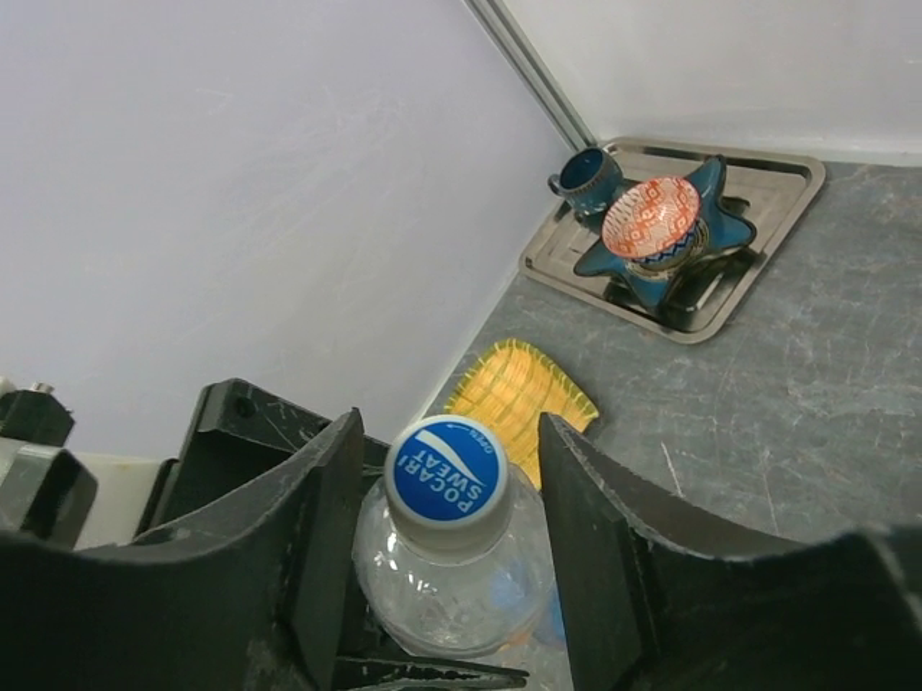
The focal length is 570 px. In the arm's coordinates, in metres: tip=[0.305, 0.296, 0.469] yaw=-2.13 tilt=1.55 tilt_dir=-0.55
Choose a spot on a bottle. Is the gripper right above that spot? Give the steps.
Bottle: pixel (453, 547)
Going straight down, the gripper lands at: (816, 667)
Gap right in the picture ≈ -0.001 m
Gap up in the picture ≈ -0.032 m, ignoring height (the point only appears above the landing spot because of the viewpoint)
Picture right, in the arm's axes = (cos(yaw), sin(yaw)) = (cos(-2.13), sin(-2.13)) = (-0.531, -0.848)
Picture up, in the arm's axes = (-sin(yaw), cos(yaw)) = (0.848, -0.531)
Move = gap right · picture right + gap up · picture up = -0.001 · (-0.531, -0.848) + (-0.032) · (0.848, -0.531) = (-0.027, 0.018) m
Goal = tip + move = (0.305, 0.296) + (-0.027, 0.018) = (0.278, 0.314) m
Length of the move = √((-0.027)² + 0.018²) = 0.032 m
Lined up (within 0.02 m)? 0.032 ≥ 0.02, so no
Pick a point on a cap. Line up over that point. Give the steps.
Cap: pixel (447, 467)
Going straight down, the gripper lands at: (816, 667)
Gap right in the picture ≈ 0.007 m, ignoring height (the point only appears left of the landing spot because of the viewpoint)
Gap up in the picture ≈ -0.018 m, ignoring height (the point only appears above the landing spot because of the viewpoint)
Picture right, in the arm's axes = (cos(yaw), sin(yaw)) = (cos(-2.13), sin(-2.13)) = (-0.531, -0.848)
Picture up, in the arm's axes = (-sin(yaw), cos(yaw)) = (0.848, -0.531)
Move = gap right · picture right + gap up · picture up = 0.007 · (-0.531, -0.848) + (-0.018) · (0.848, -0.531) = (-0.019, 0.004) m
Goal = tip + move = (0.305, 0.296) + (-0.019, 0.004) = (0.286, 0.300) m
Length of the move = √((-0.019)² + 0.004²) = 0.019 m
Lined up before moving (within 0.02 m)? 0.019 < 0.02, so yes
